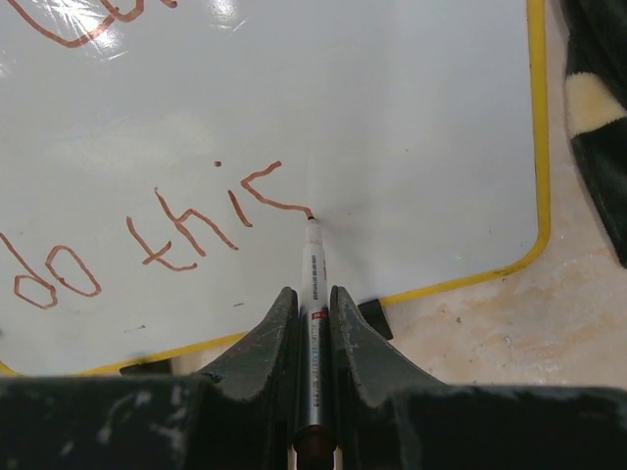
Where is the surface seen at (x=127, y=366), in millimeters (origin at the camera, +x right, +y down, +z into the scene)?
(-118, 84, 272)

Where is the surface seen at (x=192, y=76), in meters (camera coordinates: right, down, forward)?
(-0.049, -0.064, 0.173)

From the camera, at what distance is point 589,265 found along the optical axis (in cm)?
24.9

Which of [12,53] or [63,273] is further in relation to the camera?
[63,273]

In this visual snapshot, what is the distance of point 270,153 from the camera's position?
192mm

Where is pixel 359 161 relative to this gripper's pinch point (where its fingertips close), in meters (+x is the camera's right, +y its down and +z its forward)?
(0.019, -0.055, 0.043)

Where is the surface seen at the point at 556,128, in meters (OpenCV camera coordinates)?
(0.163, -0.071, 0.276)

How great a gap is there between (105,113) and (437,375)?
22.7 centimetres

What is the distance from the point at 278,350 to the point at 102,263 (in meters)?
0.181

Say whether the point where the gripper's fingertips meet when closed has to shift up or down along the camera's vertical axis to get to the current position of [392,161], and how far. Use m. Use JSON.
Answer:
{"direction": "up", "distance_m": 0.055}

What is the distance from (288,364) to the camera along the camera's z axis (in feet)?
0.271

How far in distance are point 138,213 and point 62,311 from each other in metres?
0.096

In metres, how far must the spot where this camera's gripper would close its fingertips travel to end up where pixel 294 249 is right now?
0.077

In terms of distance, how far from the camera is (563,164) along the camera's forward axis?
26.9cm

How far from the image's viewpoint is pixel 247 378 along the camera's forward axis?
0.075m

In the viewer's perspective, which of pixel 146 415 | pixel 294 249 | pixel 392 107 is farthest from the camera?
pixel 294 249

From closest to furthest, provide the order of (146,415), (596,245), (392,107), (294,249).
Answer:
(146,415) → (392,107) → (294,249) → (596,245)

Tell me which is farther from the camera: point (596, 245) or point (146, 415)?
point (596, 245)

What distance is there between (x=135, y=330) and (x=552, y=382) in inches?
9.90

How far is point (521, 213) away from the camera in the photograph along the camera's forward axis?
20.5 centimetres

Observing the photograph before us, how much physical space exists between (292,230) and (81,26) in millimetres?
122

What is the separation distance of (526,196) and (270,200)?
0.123m

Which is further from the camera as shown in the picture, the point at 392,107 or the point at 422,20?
the point at 392,107

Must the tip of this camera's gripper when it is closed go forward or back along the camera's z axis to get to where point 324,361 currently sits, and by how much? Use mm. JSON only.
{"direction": "back", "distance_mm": 64}

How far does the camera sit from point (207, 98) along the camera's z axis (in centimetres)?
17.8

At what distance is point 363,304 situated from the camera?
243mm

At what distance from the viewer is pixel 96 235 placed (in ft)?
0.733
